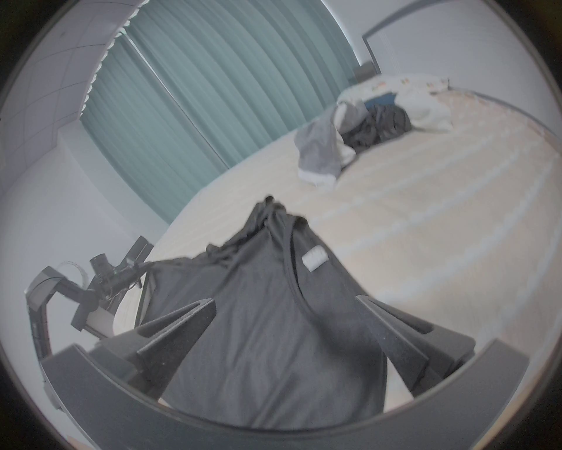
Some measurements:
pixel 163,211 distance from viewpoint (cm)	213.5
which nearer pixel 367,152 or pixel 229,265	pixel 229,265
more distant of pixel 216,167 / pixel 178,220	pixel 216,167
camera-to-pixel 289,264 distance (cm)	21.1
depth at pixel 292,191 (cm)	37.4
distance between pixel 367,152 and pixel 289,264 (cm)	32.8
